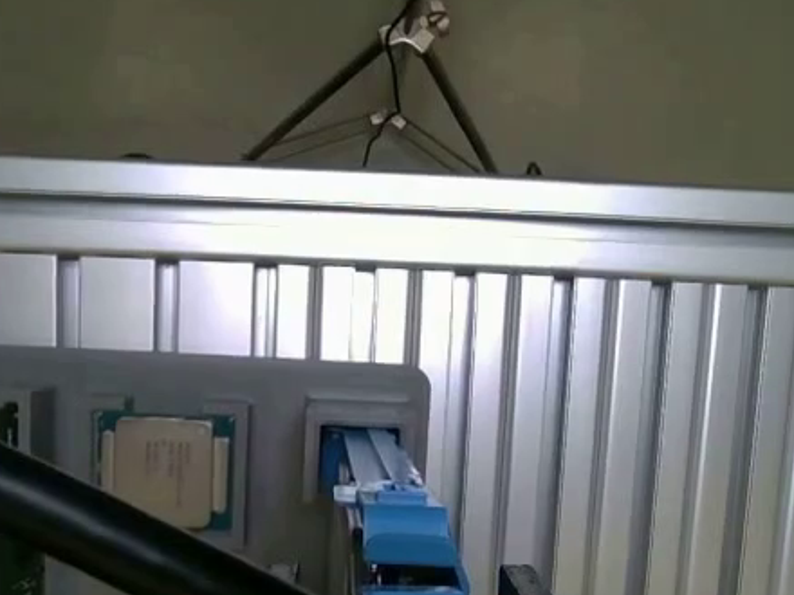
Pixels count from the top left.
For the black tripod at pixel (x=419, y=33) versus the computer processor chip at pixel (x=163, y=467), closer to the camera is the computer processor chip.
